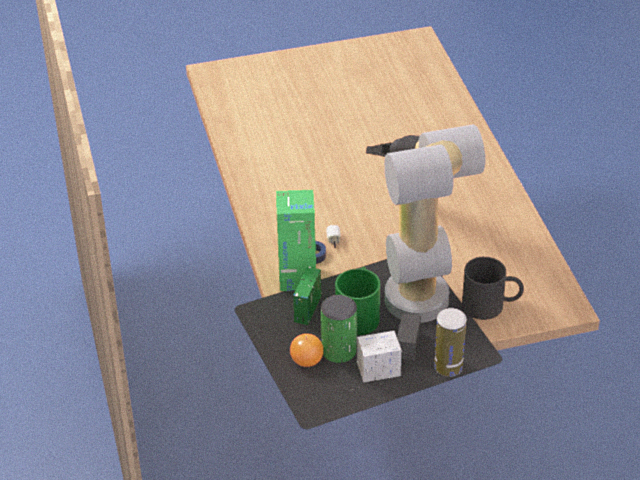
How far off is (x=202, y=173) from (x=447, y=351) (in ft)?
5.431

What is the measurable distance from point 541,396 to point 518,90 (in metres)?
1.247

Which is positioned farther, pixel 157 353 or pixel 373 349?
pixel 157 353

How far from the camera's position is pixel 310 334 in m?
2.781

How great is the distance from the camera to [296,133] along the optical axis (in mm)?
3318

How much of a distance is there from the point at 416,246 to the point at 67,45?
2.256 m

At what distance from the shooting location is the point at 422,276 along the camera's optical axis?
2804mm

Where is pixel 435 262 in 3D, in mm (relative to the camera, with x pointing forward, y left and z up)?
(2788, -218, -42)

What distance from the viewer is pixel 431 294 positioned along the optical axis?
2863 millimetres

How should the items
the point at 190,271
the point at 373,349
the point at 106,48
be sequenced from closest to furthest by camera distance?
the point at 373,349 < the point at 190,271 < the point at 106,48

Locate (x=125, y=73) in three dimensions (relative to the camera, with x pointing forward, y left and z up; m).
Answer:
(4.584, 0.603, 0.517)

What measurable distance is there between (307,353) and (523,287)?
0.445 metres

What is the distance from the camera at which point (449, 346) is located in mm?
2702

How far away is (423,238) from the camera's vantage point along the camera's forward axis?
276.2 cm

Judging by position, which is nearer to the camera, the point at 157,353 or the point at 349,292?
the point at 349,292

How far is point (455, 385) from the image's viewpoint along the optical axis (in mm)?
3598

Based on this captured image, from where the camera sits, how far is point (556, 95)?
14.675ft
